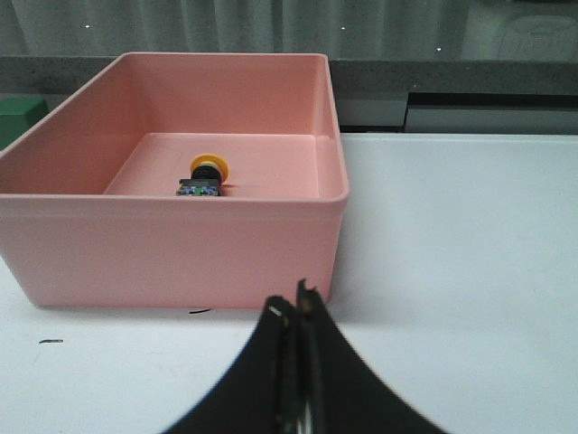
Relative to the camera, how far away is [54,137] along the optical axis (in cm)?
37.1

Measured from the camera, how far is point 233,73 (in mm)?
528

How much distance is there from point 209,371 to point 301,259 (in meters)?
0.091

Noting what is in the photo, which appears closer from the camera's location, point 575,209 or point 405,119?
point 575,209

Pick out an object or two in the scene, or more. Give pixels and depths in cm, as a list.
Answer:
- button (205, 176): 42.6 cm
- pink bin (172, 254): 29.1 cm

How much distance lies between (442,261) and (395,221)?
0.064 metres

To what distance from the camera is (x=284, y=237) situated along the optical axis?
279 mm

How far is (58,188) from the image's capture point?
37.4cm

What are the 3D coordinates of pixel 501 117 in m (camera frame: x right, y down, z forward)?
(0.275, -0.114, 0.572)

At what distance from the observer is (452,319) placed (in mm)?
320

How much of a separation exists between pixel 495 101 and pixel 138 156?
1.461ft

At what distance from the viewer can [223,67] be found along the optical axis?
52.4cm

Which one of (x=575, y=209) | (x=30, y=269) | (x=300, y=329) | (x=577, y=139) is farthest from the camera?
(x=577, y=139)

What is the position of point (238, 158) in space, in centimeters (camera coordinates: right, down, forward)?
(-5.5, -5.6, 51.8)

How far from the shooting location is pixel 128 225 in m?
0.278

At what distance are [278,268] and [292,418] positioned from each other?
0.208 m

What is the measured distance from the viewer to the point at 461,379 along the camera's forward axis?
0.279 meters

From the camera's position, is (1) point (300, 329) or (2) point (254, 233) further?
(2) point (254, 233)
